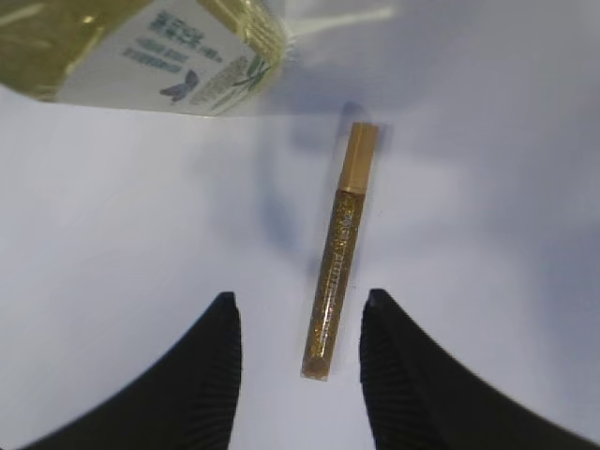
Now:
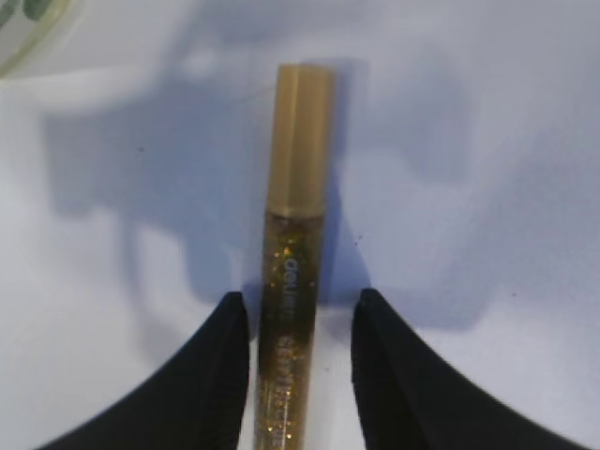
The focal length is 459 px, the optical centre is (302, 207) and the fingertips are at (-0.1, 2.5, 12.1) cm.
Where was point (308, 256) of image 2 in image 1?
[356, 213]
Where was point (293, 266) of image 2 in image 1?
[348, 217]
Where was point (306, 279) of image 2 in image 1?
[353, 226]
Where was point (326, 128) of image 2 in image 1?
[372, 151]
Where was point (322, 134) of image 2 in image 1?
[369, 153]
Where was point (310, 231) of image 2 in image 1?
[359, 200]
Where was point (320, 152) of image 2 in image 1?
[367, 161]
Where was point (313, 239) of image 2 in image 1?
[360, 205]
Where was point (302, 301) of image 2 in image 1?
[349, 237]
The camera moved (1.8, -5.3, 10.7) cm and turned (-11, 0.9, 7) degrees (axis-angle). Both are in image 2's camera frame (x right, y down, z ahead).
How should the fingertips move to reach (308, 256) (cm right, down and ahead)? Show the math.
In image 1: (356, 213)
Lens distortion: small
Without the rotation = (356, 213) rotated by (11, -0.9, -7) degrees = (344, 118)
Shift in y = 118 - 256 = -138 px
Pixels from centre = 118 - 207 = -89 px
Depth = (focal length * move down - pixels from centre * move ahead) / shift = (459 * (-5.3) - (-89) * 10.7) / (-138) = (-2432.7 - (-952.3)) / (-138) = -1480.4 / (-138) = 10.7 cm
Right of the camera = (x - centre x) * depth / focal length = (308 - 302) * 10.7 / 459 = 0.1 cm
Down from the camera = (y - centre y) * depth / focal length = (256 - 207) * 10.7 / 459 = 1.1 cm
From the fingertips = (right, down, depth) - fingertips = (0.1, 1.1, 10.7) - (-0.1, 2.5, 12.1) = (0.2, -1.4, -1.4) cm
Between the fingers? no
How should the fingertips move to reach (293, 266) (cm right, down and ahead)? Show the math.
In image 1: (348, 217)
Lens distortion: small
Without the rotation = (348, 217) rotated by (11, -0.9, -7) degrees = (337, 123)
Shift in y = 123 - 266 = -143 px
Pixels from centre = 123 - 207 = -84 px
Depth = (focal length * move down - pixels from centre * move ahead) / shift = (459 * (-5.3) - (-84) * 10.7) / (-143) = (-2432.7 - (-898.8)) / (-143) = -1533.9 / (-143) = 10.7 cm
Right of the camera = (x - centre x) * depth / focal length = (293 - 302) * 10.7 / 459 = -0.2 cm
Down from the camera = (y - centre y) * depth / focal length = (266 - 207) * 10.7 / 459 = 1.4 cm
From the fingertips = (right, down, depth) - fingertips = (-0.2, 1.4, 10.7) - (-0.1, 2.5, 12.1) = (-0.1, -1.1, -1.4) cm
Between the fingers? maybe
